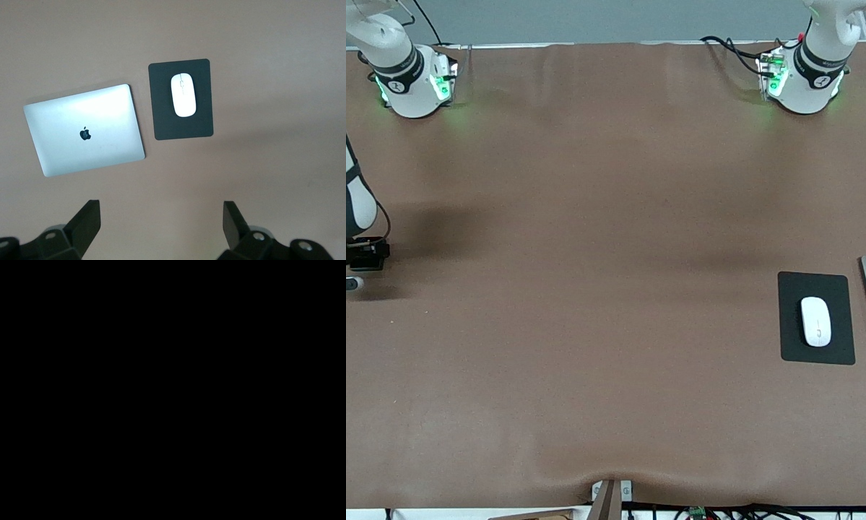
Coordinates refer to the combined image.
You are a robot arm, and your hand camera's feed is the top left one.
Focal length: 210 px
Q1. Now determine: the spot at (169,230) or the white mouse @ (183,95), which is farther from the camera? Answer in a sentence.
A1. Depth comparison of the spot at (169,230) and the white mouse @ (183,95): the farther is the spot at (169,230).

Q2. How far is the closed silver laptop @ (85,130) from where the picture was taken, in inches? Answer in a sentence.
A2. Relative to the camera, the closed silver laptop @ (85,130) sits at a depth of 22.9 inches.

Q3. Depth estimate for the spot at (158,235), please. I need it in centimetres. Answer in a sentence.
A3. The spot at (158,235) is at a depth of 63.7 centimetres.

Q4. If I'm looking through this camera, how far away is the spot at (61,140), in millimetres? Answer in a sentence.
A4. Along the camera's viewing axis, the spot at (61,140) is 589 millimetres out.

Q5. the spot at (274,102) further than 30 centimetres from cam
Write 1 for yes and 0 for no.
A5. 1

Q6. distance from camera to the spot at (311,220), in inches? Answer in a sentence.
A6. The camera sees the spot at (311,220) at a depth of 24.4 inches.

